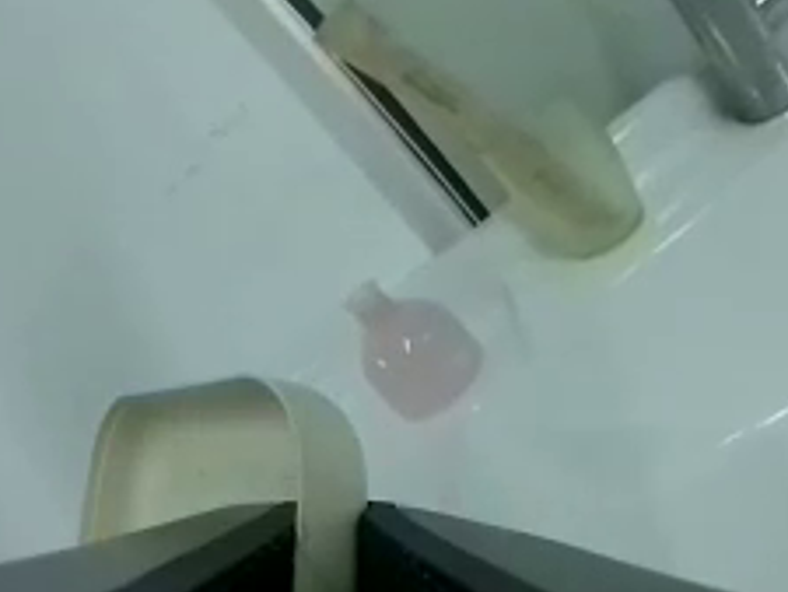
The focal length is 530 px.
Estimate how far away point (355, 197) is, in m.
0.415
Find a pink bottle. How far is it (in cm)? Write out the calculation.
Pixel: (422, 359)
Edge pixels: (369, 383), (443, 309)
Size in pixels = sqrt((443 - 369)^2 + (383 - 309)^2) = 105 px
True size ≈ 7.1 cm
Distance from the camera = focal length * true size / size in pixels = 530 * 7.1 / 105 = 35.8 cm
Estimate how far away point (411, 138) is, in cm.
53.4
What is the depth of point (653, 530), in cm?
20.2
